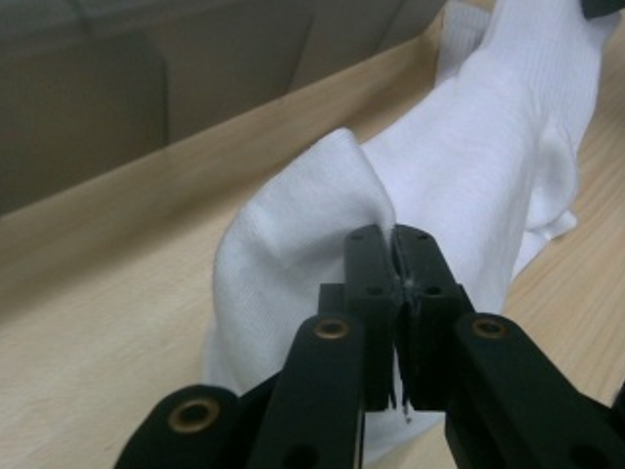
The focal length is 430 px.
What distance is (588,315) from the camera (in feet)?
0.639

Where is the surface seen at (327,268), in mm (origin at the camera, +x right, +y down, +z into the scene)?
(4, 8, 100)

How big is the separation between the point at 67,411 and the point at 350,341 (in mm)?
106

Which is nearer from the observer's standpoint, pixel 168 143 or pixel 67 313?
pixel 67 313

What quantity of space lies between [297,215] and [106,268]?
3.25 inches

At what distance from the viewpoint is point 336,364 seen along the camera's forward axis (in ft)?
0.203

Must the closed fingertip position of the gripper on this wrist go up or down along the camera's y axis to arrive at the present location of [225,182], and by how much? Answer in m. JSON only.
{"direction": "up", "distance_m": 0.028}

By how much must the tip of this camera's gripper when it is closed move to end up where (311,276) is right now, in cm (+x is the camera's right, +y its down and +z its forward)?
(-1.9, 0.2, -1.2)

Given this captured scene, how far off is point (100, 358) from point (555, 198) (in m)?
0.192

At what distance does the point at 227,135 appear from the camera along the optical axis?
18.1 centimetres

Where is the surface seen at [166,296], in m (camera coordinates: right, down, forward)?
(-0.049, 0.021, 0.149)

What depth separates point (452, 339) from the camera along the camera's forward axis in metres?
0.070

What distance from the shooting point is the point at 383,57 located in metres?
0.227

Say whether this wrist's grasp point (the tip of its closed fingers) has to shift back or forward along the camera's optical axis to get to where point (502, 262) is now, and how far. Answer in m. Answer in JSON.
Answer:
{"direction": "forward", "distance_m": 0.045}

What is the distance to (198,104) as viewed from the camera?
0.158m

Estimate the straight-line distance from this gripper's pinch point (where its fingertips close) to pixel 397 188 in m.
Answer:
0.029

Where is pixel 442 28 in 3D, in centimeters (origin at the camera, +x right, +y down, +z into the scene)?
(7.9, -12.6, 25.2)

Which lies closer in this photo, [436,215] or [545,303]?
[436,215]

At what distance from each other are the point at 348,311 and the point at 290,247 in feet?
0.093

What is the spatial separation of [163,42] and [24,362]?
0.332ft

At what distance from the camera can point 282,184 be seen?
102 millimetres

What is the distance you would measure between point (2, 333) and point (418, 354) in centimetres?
12.5

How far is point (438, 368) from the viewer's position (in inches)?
2.97

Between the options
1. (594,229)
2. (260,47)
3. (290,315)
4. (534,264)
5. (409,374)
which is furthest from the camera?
(594,229)

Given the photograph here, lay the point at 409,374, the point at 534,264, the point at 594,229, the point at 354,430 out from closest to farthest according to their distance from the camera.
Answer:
1. the point at 354,430
2. the point at 409,374
3. the point at 534,264
4. the point at 594,229

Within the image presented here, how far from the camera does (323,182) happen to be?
0.334ft
